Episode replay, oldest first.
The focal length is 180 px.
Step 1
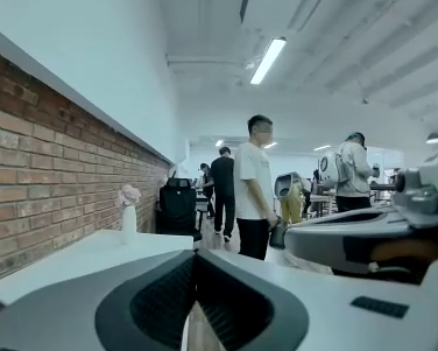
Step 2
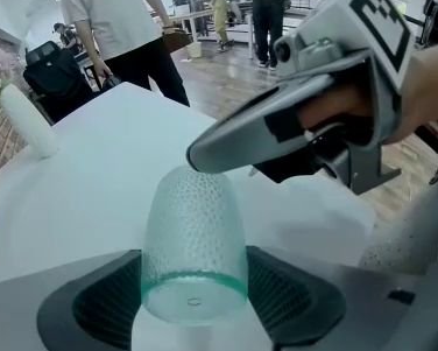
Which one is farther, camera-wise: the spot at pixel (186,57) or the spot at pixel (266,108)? Looks like the spot at pixel (186,57).
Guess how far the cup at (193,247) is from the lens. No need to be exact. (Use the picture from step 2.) I'd estimate 3 in.
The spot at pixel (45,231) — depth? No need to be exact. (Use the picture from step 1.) 19 in or so.
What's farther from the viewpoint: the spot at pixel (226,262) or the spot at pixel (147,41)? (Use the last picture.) The spot at pixel (147,41), it's more distant.
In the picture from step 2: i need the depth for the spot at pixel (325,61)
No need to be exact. About 4 in.
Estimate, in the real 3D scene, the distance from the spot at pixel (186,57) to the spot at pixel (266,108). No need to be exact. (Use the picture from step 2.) Roughly 139 in in a straight line.
